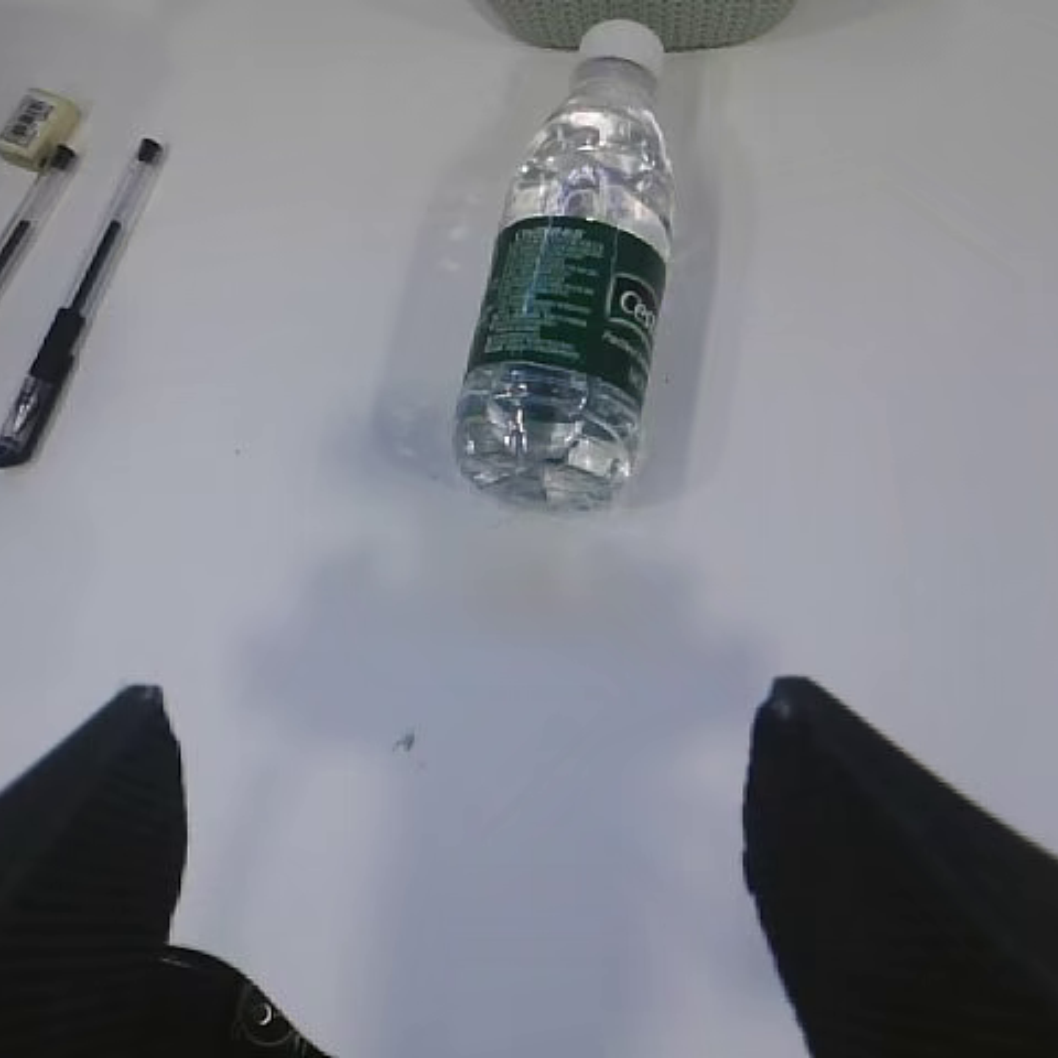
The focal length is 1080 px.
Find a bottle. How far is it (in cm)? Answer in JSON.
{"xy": [563, 347], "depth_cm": 33.5}
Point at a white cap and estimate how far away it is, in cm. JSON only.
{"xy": [618, 38], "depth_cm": 38.9}
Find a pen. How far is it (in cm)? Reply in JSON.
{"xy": [49, 373], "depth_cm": 42.2}
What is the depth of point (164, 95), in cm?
46.7
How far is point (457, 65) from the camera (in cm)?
44.9
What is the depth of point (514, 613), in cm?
36.9
